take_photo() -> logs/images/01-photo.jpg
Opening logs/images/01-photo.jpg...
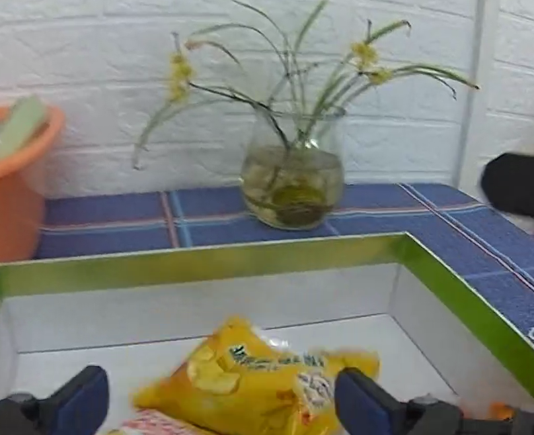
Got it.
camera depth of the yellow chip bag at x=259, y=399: 22.9 centimeters
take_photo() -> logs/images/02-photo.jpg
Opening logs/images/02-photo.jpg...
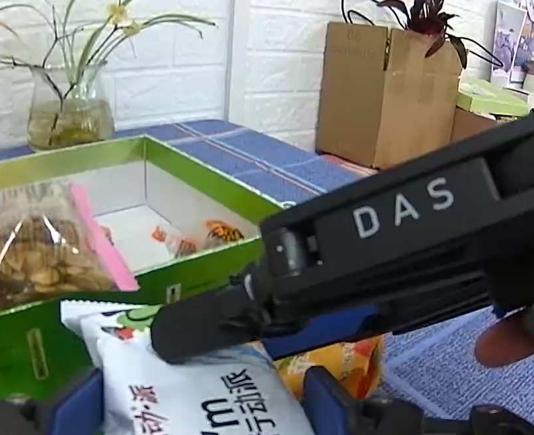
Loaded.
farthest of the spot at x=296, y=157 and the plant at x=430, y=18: the plant at x=430, y=18
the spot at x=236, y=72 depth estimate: 78.6 centimeters
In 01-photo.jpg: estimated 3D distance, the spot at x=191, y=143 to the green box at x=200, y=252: 29.6 centimeters
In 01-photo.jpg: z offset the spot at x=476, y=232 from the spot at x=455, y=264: 8.2 centimeters
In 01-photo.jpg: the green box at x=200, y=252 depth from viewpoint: 29.5 centimeters
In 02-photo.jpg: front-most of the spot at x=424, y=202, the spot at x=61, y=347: the spot at x=424, y=202
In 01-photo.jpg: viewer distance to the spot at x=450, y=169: 68.2 centimeters
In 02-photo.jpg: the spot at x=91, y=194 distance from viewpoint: 40.4 centimeters
